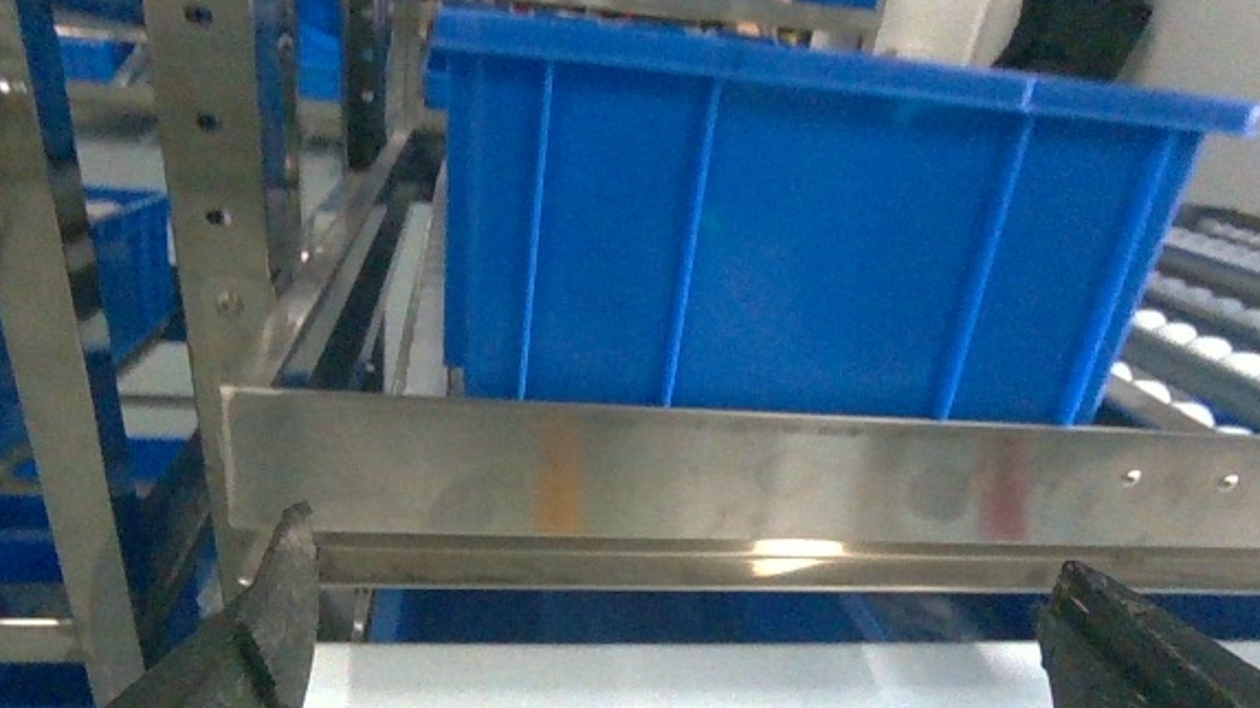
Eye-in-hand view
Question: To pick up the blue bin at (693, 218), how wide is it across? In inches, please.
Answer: 6.2

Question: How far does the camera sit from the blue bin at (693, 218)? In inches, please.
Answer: 14.6

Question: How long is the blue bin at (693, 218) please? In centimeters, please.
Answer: 32.4

